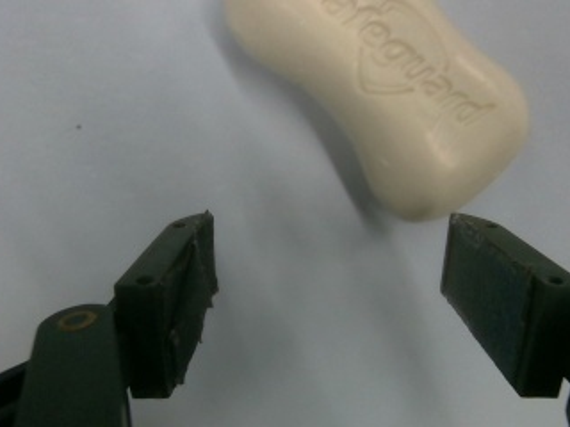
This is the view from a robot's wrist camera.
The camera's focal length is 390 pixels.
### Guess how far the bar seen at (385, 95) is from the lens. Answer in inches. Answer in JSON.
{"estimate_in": 4.1}

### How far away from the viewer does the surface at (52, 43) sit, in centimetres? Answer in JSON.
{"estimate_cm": 12.4}

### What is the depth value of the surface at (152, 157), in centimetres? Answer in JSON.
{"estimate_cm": 13.2}

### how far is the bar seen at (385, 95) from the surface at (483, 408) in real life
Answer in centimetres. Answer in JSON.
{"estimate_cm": 14.1}

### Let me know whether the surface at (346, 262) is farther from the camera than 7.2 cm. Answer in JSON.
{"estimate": true}

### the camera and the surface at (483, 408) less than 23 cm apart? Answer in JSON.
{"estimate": true}

